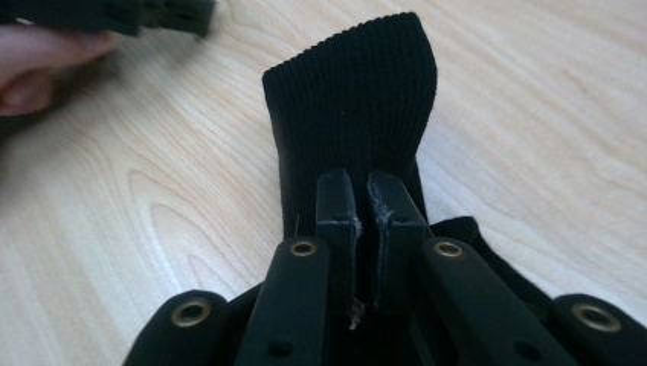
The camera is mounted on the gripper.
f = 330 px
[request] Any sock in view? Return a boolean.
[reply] true
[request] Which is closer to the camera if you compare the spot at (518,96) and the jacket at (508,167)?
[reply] jacket not visible
